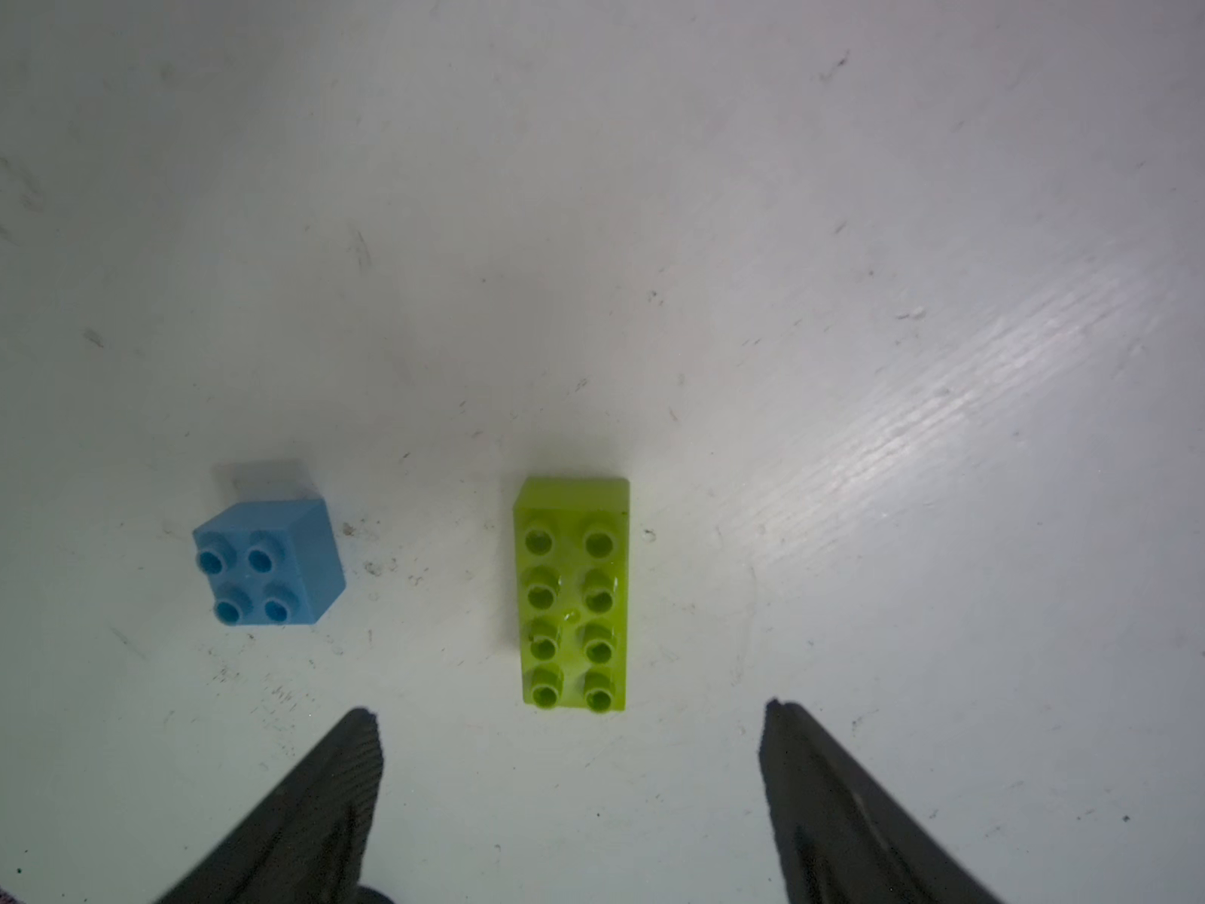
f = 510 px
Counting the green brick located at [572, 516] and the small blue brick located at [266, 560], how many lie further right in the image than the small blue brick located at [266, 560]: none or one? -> one
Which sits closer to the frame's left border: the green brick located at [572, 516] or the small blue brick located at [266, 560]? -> the small blue brick
